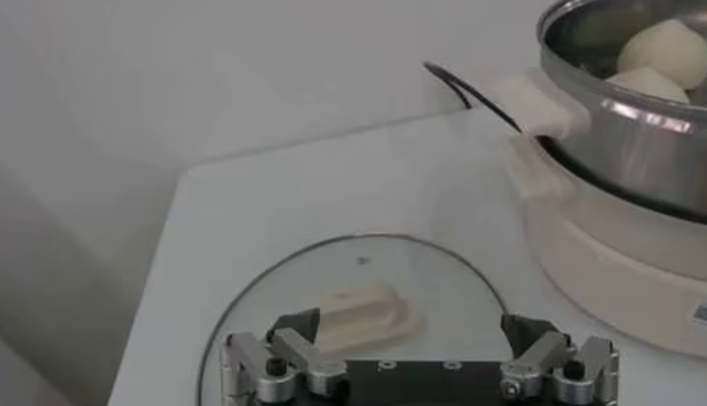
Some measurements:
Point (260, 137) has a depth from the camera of 67.1 cm.
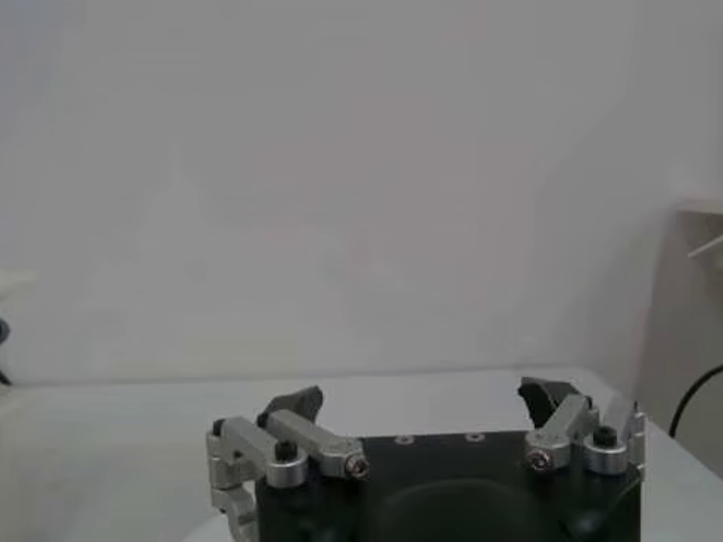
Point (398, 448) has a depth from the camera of 15.8 cm.
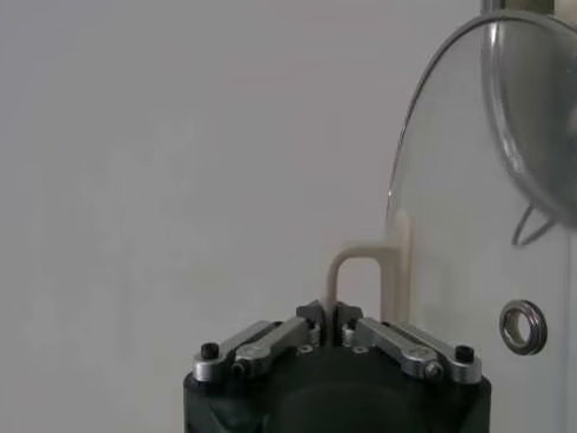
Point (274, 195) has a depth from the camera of 51.6 cm.
